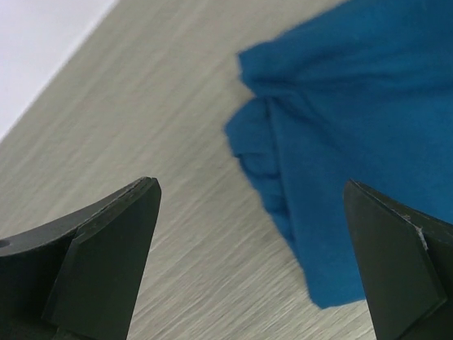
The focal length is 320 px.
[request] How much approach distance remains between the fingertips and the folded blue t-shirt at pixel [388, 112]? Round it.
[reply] Roughly 0.07 m ahead of the tips.
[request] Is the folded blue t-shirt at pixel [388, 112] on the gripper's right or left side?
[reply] I'm going with right.
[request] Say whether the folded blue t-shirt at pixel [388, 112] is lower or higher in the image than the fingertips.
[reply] The folded blue t-shirt at pixel [388, 112] is higher in the image.
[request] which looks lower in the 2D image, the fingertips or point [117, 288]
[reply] In the 2D image, point [117, 288] appears lower than the fingertips.
